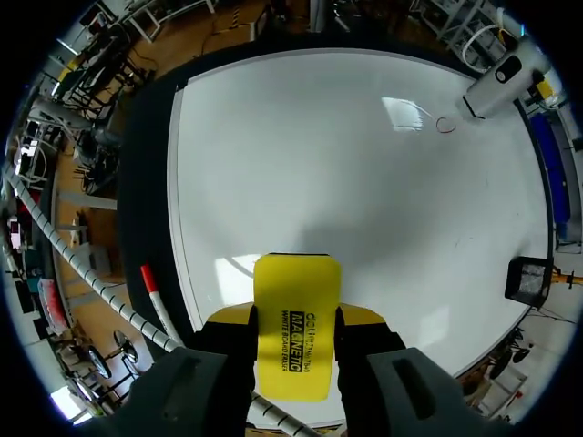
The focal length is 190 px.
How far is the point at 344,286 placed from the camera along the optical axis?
185mm

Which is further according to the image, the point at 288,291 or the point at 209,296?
the point at 209,296

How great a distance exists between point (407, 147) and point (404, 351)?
216 mm

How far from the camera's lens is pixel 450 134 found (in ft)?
0.612

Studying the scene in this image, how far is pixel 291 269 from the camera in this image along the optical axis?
0.322ft

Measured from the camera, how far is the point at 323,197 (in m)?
0.190

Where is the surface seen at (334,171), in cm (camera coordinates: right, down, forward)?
(4.0, -5.3, 19.1)

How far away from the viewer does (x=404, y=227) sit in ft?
0.607

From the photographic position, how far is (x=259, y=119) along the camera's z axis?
19.7 cm

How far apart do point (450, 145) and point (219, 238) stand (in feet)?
1.051

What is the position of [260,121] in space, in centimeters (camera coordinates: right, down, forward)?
(-4.2, -11.7, 19.7)

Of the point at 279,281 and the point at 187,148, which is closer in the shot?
the point at 279,281

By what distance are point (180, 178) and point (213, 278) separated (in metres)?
0.124

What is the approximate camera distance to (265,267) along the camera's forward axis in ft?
0.324

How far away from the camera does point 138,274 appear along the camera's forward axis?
0.661 feet

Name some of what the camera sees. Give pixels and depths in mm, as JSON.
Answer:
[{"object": "flat yellow rectangular eraser", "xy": [293, 322], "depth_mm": 94}]

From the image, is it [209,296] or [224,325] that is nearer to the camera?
[224,325]

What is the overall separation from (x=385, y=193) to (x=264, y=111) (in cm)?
16.6
